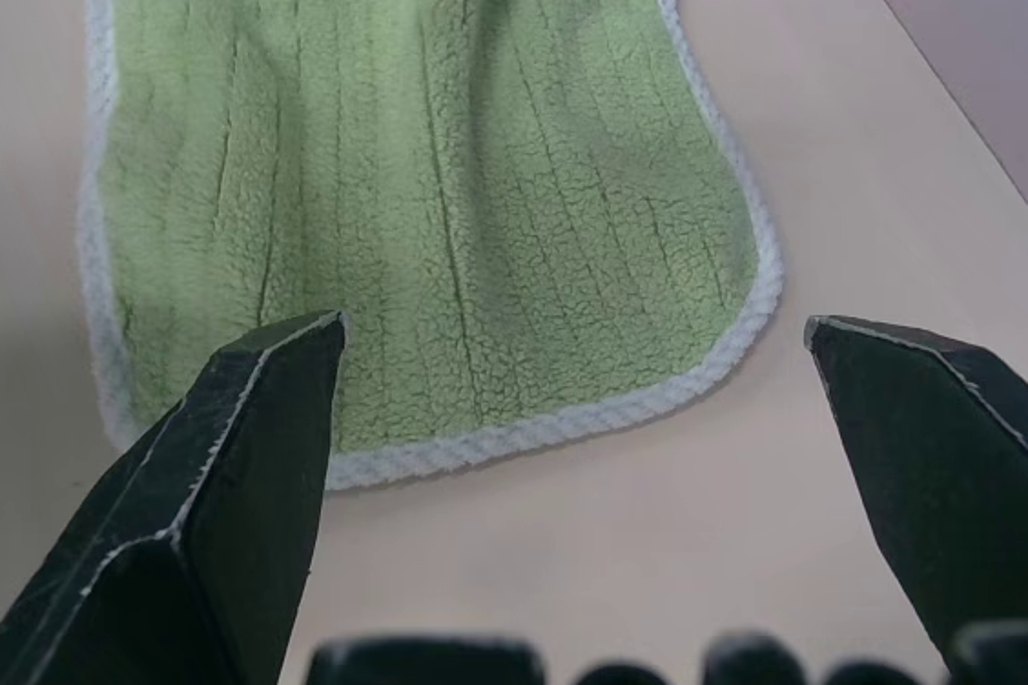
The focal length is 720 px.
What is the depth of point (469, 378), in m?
0.191
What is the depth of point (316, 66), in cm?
21.8
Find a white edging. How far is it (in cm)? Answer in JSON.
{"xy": [438, 456], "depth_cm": 18.1}
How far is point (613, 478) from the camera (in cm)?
18.9
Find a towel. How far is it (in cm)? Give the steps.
Position in the image: (398, 93)
Opposite edges: (86, 153), (740, 153)
Apparent size = 740 - 86 = 654 px
Actual size ≈ 19.8 cm
Distance from the camera = focal length * actual size / apparent size = 720 * 19.8 / 654 = 21.8 cm
